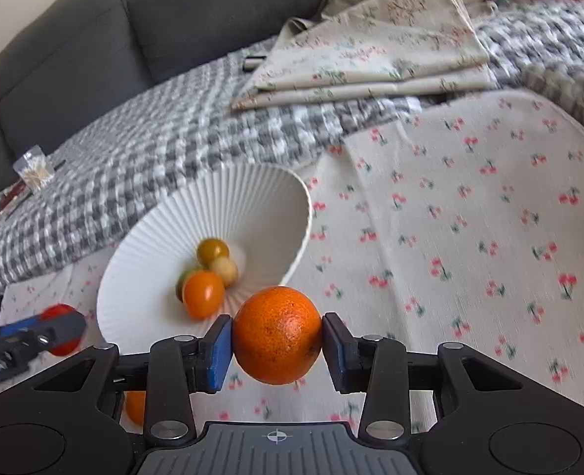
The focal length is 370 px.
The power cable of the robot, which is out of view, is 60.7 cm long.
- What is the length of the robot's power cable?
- The power cable is 60.7 cm long.
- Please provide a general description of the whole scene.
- A black gripper holds a round orange object above a surface covered with a light cloth bearing a small reddish print. Beside it, a white bowl contains several round items in orange, green and beige tones. Checkered fabric and a dark object are visible in the background.
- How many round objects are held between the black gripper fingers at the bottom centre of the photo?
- One round object is held there.
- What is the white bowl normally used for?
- Holding or serving food.
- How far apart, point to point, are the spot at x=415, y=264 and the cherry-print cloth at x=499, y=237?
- 6 centimeters
